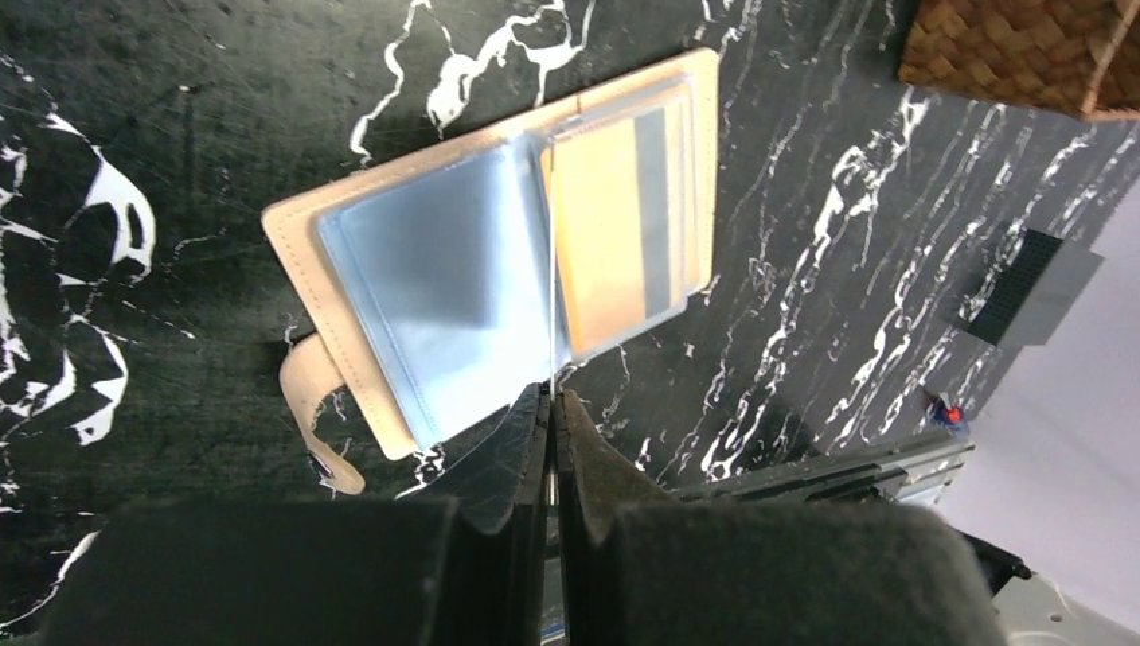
1. What would the tan bifold card holder measure tip to tip?
A. 0.806 m
B. 0.369 m
C. 0.169 m
D. 1.759 m
C
